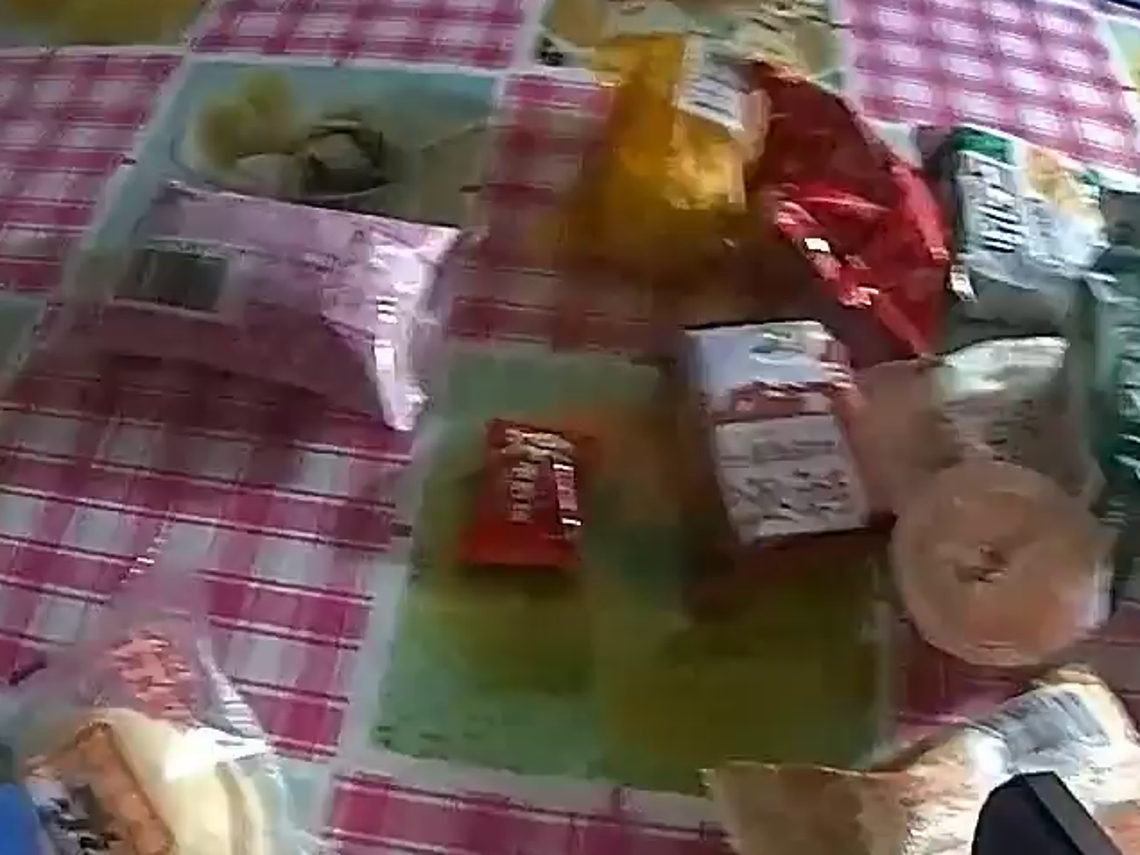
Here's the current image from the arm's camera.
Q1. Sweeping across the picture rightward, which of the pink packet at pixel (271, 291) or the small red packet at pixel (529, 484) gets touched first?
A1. the pink packet

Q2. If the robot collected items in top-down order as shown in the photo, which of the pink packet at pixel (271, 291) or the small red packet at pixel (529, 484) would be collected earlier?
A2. the pink packet

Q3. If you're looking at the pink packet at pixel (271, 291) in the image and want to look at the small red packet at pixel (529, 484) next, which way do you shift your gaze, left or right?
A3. right

